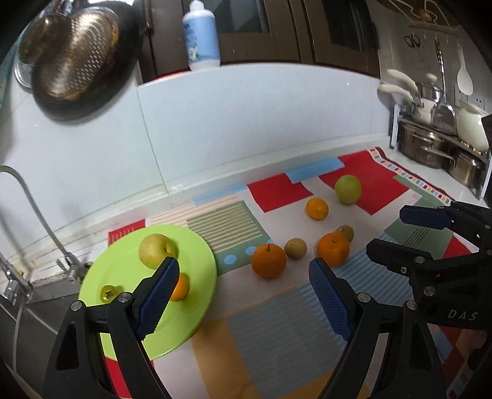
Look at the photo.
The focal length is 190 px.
> To push the green plate at <118, 266> off the farther of the photo's left and right edges, which side of it do I poke, right or left?
Left.
> Cropping steadily from the right border, which object starts losing pixels first: the small orange fruit at <269, 261> or the pale yellow-green fruit at <156, 247>?
The small orange fruit.
> To increase the gap between the small orange fruit at <269, 261> and the green apple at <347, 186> by moving only the small orange fruit at <269, 261>, do I sweep it right or left in the image?
Left.
> Which way could the pale yellow-green fruit at <156, 247> slide in the image and risk hitting the green apple, left or right?
Right.
